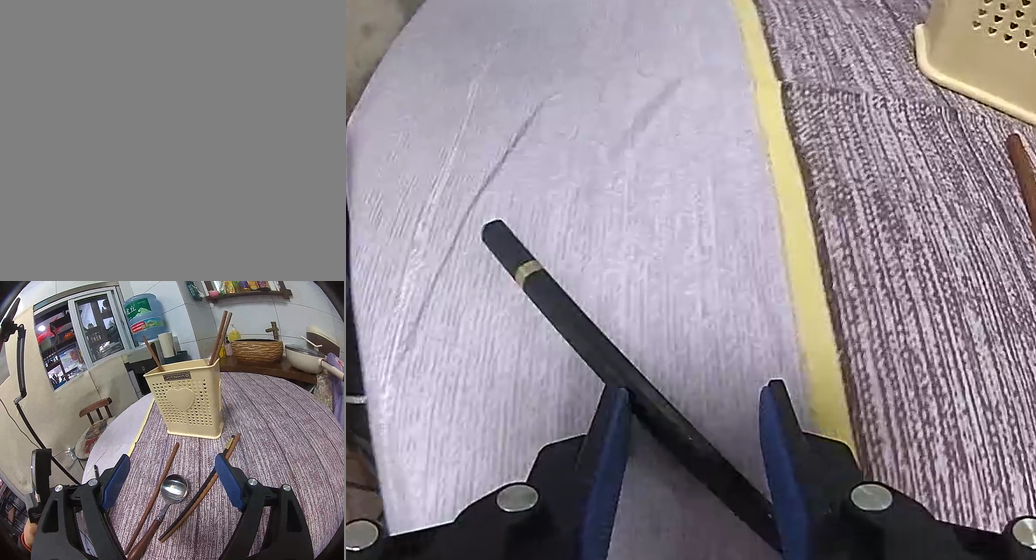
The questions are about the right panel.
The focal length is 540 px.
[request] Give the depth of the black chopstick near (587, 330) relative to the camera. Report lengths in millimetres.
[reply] Around 138 millimetres.
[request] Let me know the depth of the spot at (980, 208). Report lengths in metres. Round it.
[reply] Around 0.19 metres.
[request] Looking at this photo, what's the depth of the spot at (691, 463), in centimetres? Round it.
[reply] The spot at (691, 463) sits about 12 centimetres away.
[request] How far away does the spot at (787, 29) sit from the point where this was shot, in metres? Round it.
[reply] About 0.24 metres.
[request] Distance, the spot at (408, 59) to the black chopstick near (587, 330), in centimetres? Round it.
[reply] I get 16 centimetres.
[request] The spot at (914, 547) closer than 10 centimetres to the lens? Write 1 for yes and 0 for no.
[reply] 1
